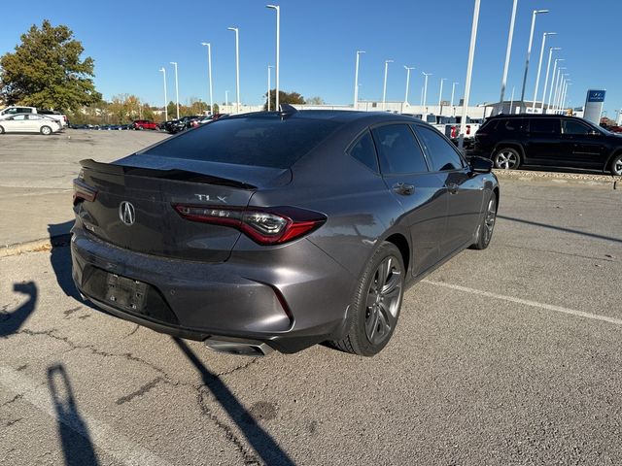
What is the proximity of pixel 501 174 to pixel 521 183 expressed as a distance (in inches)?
24.4

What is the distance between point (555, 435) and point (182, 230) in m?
2.17

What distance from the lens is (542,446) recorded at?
2.30m

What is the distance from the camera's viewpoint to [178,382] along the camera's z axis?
2.80 m

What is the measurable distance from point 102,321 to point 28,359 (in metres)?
0.62

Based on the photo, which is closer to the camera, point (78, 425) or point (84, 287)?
point (78, 425)

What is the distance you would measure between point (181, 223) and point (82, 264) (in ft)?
3.07

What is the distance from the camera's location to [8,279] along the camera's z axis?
4.41 meters

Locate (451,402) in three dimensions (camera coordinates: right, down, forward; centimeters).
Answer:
(79, 95, 264)

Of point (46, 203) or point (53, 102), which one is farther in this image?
point (53, 102)

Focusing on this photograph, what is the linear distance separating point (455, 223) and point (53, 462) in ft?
11.6

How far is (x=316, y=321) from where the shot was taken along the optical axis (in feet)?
8.23

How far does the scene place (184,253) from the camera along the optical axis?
8.11 ft

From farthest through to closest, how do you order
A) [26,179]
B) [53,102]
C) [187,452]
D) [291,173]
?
1. [53,102]
2. [26,179]
3. [291,173]
4. [187,452]

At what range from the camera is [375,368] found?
9.85 ft

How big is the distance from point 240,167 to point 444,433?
1794 millimetres

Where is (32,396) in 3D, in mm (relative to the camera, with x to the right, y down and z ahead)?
(-1552, 913, 2627)

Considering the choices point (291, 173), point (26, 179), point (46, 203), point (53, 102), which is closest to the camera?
point (291, 173)

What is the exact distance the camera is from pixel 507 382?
286 centimetres

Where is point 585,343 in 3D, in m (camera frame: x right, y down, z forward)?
(1.96, 0.79, 3.37)

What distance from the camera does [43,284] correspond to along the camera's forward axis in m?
4.29

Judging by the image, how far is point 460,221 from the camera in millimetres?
4508

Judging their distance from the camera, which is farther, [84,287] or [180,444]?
[84,287]
